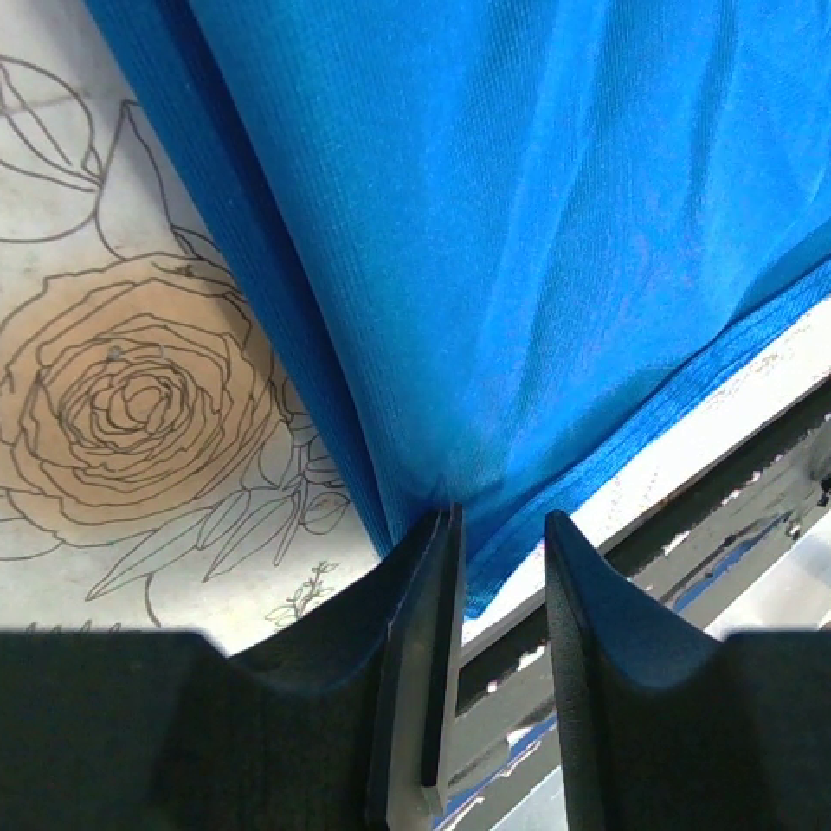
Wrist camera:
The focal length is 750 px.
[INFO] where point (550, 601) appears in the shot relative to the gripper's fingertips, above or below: below
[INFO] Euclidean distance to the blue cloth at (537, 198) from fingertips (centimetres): 6
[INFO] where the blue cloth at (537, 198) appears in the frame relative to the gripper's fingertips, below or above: above
